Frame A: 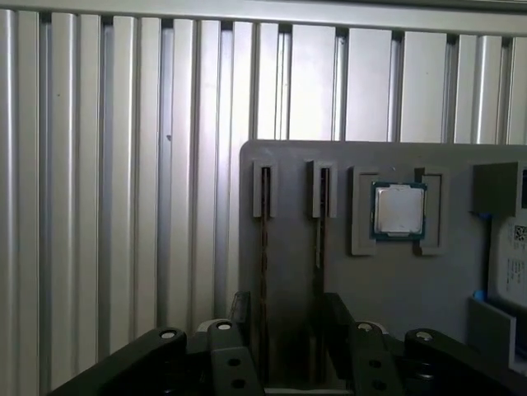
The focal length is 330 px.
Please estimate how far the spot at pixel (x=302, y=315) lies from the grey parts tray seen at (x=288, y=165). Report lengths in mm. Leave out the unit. 104
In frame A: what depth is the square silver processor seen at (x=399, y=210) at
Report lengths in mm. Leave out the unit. 210
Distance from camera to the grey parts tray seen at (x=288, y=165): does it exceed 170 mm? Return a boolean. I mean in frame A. true
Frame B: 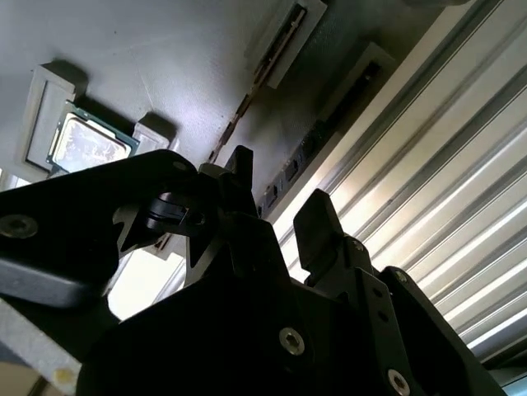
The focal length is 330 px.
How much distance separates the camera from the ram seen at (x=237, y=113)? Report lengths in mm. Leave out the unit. 159
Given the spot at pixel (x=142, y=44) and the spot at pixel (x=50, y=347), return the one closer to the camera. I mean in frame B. spot at pixel (x=50, y=347)
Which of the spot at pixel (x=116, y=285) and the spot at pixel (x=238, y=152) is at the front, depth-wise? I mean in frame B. spot at pixel (x=238, y=152)
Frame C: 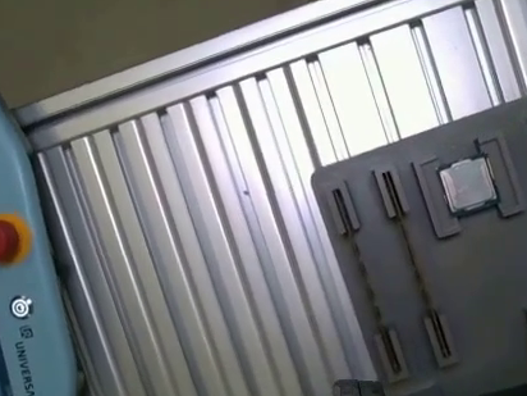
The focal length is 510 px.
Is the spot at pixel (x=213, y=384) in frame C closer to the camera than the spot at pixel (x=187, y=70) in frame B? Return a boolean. false
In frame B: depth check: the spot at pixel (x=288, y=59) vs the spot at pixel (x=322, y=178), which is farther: spot at pixel (x=322, y=178)
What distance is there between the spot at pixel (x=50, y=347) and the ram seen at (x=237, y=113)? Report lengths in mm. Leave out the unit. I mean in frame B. 125
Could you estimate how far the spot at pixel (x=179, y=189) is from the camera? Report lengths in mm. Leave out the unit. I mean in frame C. 394
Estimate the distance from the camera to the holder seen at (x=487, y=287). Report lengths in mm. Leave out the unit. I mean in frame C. 343
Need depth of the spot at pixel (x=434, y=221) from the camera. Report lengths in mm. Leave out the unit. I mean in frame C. 343
